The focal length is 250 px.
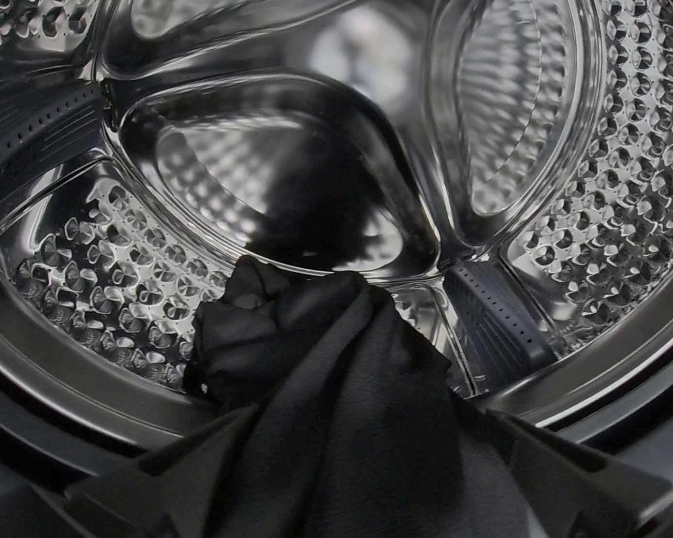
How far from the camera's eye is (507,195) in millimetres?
258

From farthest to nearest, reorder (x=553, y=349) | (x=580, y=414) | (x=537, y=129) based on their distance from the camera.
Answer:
(x=537, y=129) > (x=553, y=349) > (x=580, y=414)

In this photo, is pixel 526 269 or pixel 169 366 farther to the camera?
pixel 526 269

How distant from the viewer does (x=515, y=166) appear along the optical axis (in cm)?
23.8

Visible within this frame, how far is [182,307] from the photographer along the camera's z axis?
0.212m

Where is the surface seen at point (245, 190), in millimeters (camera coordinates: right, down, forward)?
(-97, -84, 259)

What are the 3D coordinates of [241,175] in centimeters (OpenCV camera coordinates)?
(-9.8, -9.6, 24.5)

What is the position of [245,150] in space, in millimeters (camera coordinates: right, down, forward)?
(-88, -113, 224)

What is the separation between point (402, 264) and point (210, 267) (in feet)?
0.752

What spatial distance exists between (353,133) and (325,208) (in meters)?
0.090

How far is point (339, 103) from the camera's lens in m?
0.179

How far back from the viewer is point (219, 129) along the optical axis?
0.207 metres

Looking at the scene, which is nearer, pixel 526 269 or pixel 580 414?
pixel 580 414

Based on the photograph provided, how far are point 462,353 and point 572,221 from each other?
190 millimetres

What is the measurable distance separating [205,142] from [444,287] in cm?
30.5

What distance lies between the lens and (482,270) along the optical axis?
0.256m

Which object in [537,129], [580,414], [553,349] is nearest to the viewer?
[580,414]

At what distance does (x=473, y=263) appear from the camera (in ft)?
0.897

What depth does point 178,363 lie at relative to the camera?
181mm

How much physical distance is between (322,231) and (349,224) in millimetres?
34

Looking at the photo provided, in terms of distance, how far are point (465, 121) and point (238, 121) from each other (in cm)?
20.3

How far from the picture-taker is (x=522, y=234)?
0.835 feet
